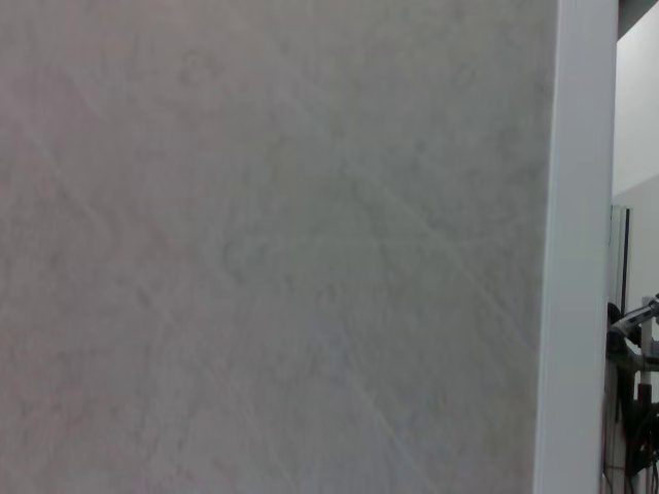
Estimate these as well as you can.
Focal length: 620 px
Prompt: Of point (1, 433) and point (634, 40), which one is farther from the camera?
Response: point (634, 40)

Prompt: What distance is there between point (562, 148) and point (1, 433)? (in mm)
Response: 593

Prompt: Where along the depth axis is point (319, 77), counting from the camera? (in mm)
Response: 623

Prompt: Range to point (21, 201)? (in mm)
Response: 605

Prompt: What's the distance from my viewpoint to point (385, 177)? (in mm)
Response: 614

